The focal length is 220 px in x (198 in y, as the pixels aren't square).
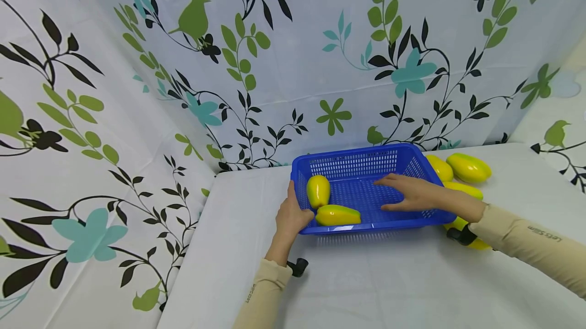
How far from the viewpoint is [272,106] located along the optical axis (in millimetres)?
618

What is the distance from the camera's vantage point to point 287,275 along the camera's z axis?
1.322 ft

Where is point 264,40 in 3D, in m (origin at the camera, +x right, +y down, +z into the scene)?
(-0.073, -0.308, 0.494)

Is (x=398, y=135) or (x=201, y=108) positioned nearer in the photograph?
(x=201, y=108)

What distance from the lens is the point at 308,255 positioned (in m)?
0.538

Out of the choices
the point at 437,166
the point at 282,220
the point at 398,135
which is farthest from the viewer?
the point at 398,135

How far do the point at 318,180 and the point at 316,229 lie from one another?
0.571ft

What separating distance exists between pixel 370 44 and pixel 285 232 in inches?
19.45

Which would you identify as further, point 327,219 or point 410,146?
point 410,146

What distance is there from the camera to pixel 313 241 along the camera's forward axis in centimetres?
56.0

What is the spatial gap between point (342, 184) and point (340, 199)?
2.26 inches

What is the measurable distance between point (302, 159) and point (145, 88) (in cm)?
44.9

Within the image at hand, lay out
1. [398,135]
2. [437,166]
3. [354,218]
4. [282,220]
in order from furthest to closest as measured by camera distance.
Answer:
1. [398,135]
2. [437,166]
3. [354,218]
4. [282,220]

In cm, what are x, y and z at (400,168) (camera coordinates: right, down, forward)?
(30.2, 1.3, 64.6)

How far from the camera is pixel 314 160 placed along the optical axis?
2.150 feet

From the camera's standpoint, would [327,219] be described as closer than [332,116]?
Yes

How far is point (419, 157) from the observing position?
574 mm

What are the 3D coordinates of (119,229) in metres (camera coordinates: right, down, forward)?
(-0.351, 0.143, 0.436)

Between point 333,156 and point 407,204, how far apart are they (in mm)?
259

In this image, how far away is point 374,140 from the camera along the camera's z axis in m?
0.709

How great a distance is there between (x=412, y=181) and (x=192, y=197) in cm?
60.7

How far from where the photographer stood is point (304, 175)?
0.647 metres

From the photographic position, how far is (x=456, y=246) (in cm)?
48.6
